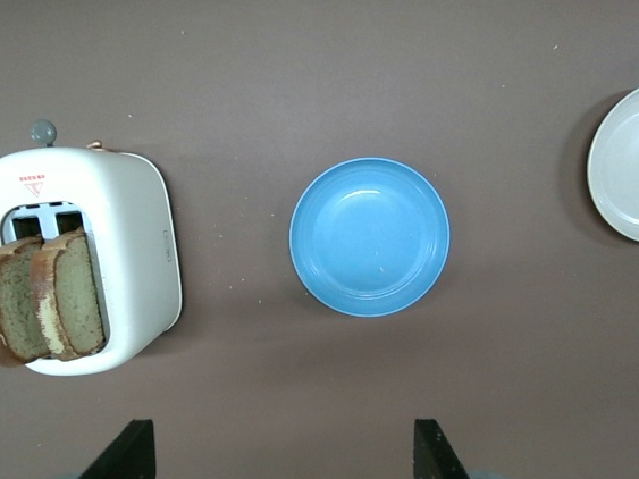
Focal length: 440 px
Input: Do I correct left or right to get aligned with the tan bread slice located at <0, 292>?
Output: Left
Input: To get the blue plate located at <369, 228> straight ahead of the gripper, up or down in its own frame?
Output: Up
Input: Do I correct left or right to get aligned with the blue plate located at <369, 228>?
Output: Right
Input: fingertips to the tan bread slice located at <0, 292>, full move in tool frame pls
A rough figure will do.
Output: Left: 25 centimeters / up: 2 centimeters / forward: 19 centimeters
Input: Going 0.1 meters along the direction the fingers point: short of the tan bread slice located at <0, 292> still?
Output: Yes
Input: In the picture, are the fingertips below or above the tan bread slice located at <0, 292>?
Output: Below
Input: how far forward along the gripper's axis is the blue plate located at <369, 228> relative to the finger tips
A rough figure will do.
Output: 40 centimeters
